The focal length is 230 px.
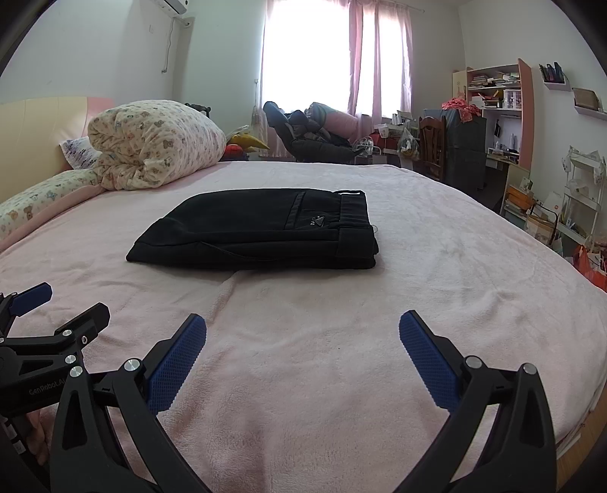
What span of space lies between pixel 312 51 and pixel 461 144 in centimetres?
172.3

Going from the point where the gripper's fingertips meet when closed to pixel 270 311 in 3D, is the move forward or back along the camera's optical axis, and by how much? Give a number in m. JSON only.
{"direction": "forward", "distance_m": 0.078}

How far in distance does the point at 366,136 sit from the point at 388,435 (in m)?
2.460

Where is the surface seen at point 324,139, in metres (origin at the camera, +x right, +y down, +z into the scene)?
(0.167, -0.810, 1.622)

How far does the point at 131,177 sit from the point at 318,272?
782 mm

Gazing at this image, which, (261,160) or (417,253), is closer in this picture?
(417,253)

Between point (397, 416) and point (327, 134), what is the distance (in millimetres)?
1795

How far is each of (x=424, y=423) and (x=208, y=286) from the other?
23.7 centimetres

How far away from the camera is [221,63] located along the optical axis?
5.956 ft

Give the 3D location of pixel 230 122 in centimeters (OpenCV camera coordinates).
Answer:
(-75.9, -131.9, 213.7)

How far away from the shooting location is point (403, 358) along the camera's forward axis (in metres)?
0.150

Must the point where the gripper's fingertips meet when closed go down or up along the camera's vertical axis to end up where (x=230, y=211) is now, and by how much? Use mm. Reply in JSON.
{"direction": "up", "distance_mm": 92}

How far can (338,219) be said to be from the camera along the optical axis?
0.313m

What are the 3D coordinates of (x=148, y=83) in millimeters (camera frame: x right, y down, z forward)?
(-1429, -1513, 1404)

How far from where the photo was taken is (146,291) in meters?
0.219

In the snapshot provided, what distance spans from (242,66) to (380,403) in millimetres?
2750

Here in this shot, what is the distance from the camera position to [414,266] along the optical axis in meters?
0.281

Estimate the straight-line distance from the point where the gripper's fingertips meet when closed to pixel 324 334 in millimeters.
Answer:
64

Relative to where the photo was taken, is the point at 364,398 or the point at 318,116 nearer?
the point at 364,398

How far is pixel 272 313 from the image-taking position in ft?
0.670

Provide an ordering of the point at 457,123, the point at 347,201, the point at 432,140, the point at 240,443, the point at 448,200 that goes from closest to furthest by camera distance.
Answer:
the point at 240,443
the point at 347,201
the point at 448,200
the point at 457,123
the point at 432,140

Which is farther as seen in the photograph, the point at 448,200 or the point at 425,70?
the point at 425,70

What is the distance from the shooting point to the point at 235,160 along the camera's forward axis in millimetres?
1680

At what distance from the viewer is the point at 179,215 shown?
0.354m

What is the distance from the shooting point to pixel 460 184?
1.512 m

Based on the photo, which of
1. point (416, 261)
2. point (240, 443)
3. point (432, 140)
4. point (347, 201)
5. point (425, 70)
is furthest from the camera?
point (425, 70)

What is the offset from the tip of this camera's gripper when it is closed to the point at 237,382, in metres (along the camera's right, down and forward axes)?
(-0.044, 0.052, 0.002)
